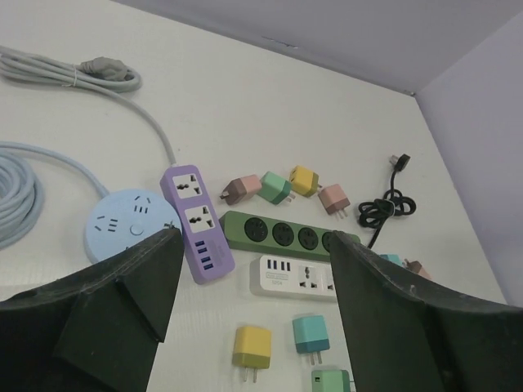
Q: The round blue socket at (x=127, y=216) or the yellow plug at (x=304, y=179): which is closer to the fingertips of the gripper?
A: the round blue socket
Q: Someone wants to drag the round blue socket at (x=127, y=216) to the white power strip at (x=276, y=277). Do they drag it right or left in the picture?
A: right
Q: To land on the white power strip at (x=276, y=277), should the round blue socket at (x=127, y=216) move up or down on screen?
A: down
